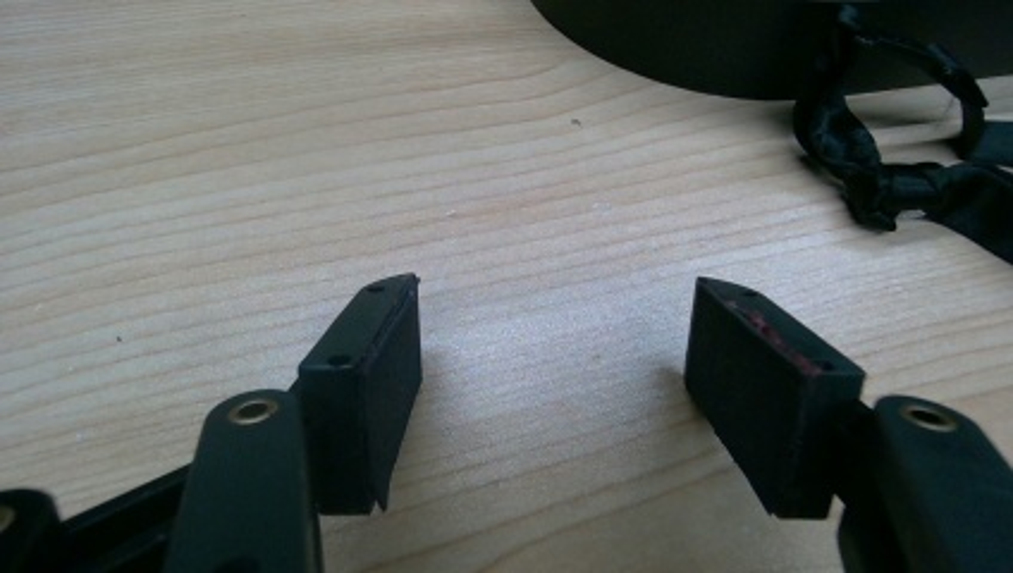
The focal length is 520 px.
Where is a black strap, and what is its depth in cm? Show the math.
Pixel: (961, 194)
Endpoints: (882, 230), (957, 62)
Size in pixels = sqrt((957 - 882)**2 + (230 - 62)**2) = 184 px
Real size ~ 4.2 cm
Distance = focal length * real size / size in pixels = 520 * 4.2 / 184 = 11.9 cm
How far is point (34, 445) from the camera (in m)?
0.10
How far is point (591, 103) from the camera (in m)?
0.15
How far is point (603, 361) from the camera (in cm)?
11.0
